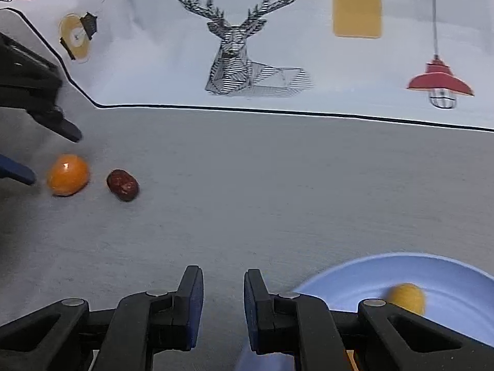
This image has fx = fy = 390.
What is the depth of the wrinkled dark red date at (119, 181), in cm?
35.7
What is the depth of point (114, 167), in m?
0.372
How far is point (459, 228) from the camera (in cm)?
26.3
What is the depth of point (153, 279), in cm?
27.2
